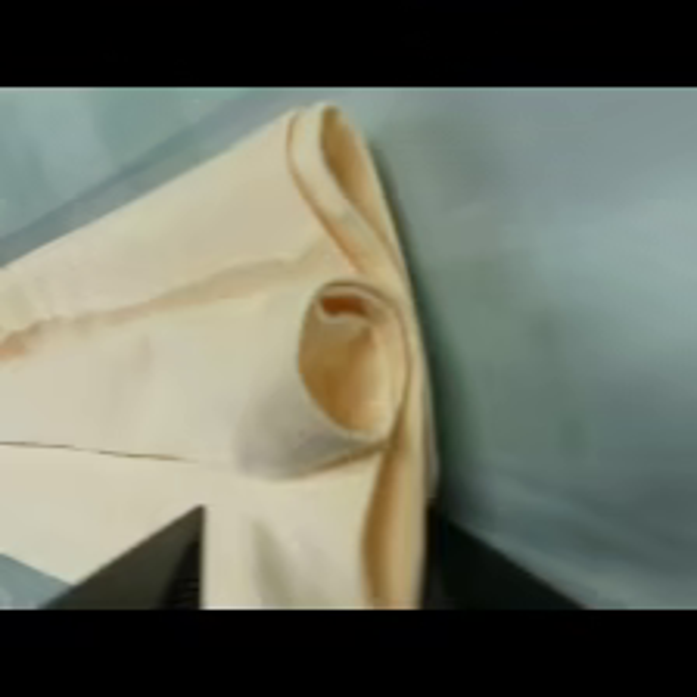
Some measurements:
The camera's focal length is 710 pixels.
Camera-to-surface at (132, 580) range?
The depth is 143 mm.
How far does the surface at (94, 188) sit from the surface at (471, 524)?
I'd say 147 mm.
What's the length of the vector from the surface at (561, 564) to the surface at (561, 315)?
Close to 60 mm.
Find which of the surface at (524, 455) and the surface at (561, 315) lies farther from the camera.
The surface at (524, 455) is further.
